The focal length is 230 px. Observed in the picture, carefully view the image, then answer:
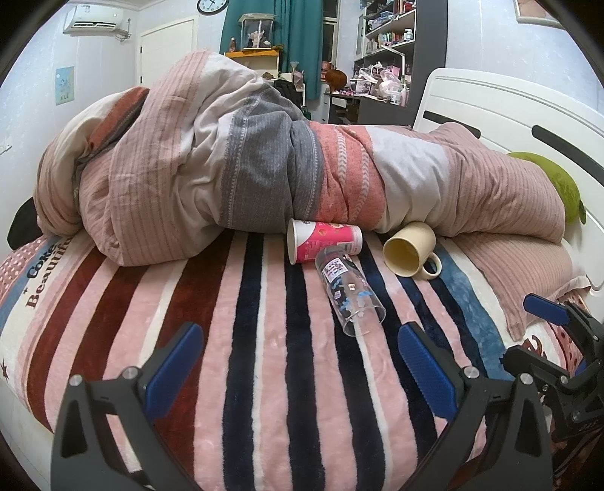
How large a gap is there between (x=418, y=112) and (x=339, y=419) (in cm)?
166.7

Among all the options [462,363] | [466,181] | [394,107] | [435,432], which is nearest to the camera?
[435,432]

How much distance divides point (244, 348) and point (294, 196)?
24.3 cm

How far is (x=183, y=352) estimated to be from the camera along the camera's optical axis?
86 millimetres

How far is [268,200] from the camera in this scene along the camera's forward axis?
34.6cm

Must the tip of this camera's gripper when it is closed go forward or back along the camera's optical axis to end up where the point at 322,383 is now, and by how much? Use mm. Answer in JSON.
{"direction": "forward", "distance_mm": 111}

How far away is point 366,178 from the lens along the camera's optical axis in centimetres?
37.1

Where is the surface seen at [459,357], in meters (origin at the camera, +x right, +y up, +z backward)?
(0.233, -0.150, -0.256)

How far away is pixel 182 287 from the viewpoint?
1.095ft

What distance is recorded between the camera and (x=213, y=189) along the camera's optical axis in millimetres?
318

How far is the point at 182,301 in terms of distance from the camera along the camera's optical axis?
1.030 feet

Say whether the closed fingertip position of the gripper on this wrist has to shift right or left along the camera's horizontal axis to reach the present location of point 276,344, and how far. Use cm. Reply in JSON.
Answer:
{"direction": "left", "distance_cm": 3.1}

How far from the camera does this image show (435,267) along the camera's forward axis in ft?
1.356

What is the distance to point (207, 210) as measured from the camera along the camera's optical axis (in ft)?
1.109

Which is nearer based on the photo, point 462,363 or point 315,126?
point 462,363

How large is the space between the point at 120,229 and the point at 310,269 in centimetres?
32.2

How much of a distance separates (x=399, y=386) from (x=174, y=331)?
0.303 metres

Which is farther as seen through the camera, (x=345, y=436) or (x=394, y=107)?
(x=394, y=107)

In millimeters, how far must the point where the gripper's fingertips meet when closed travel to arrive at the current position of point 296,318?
190

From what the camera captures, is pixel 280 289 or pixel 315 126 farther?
pixel 315 126

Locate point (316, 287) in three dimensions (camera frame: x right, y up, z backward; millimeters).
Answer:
(26, -52, -363)

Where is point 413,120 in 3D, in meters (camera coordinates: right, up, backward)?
(0.755, 0.900, -1.229)

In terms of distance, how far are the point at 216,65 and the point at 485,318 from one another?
66.2 centimetres

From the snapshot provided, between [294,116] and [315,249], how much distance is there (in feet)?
0.988

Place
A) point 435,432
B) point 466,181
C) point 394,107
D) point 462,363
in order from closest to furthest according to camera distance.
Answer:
point 435,432, point 462,363, point 466,181, point 394,107

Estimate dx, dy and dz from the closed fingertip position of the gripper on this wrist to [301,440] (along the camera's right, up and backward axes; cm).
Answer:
(0.1, -15.9, -5.5)

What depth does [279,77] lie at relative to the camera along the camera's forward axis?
206.3 cm
